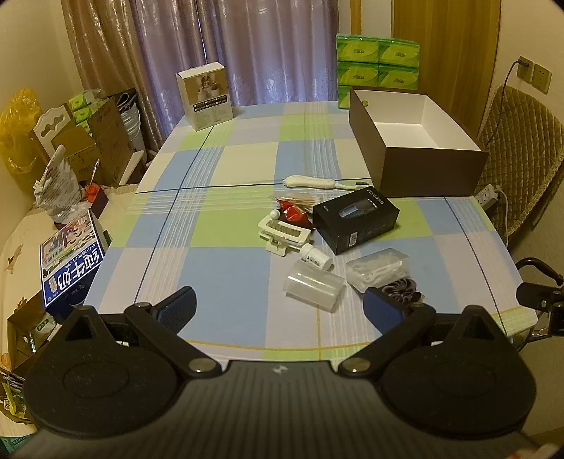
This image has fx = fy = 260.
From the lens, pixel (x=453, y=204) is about 47 cm away.
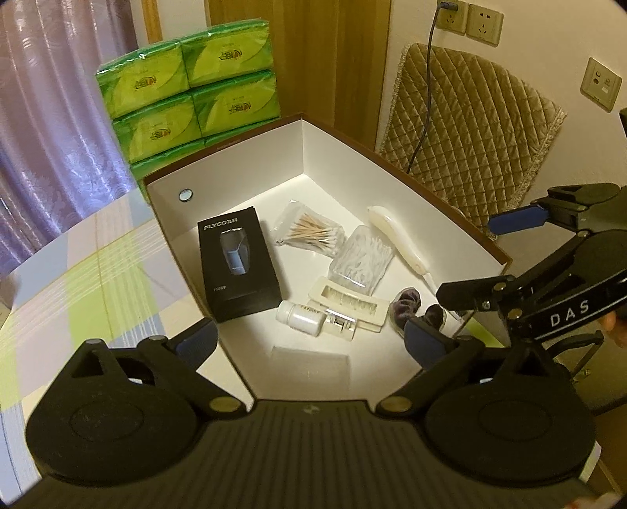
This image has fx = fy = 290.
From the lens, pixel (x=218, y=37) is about 32 cm away.
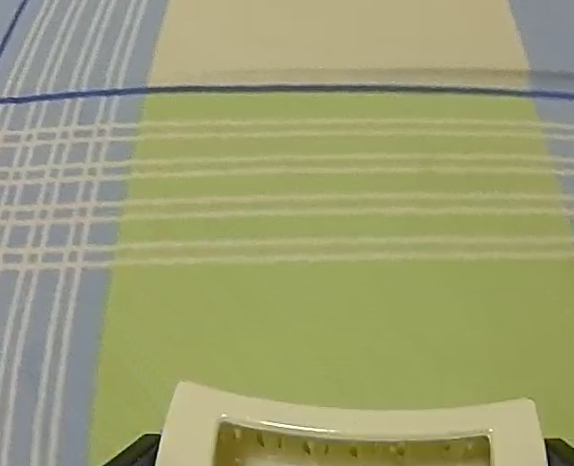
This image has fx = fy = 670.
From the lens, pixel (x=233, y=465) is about 14 cm away.
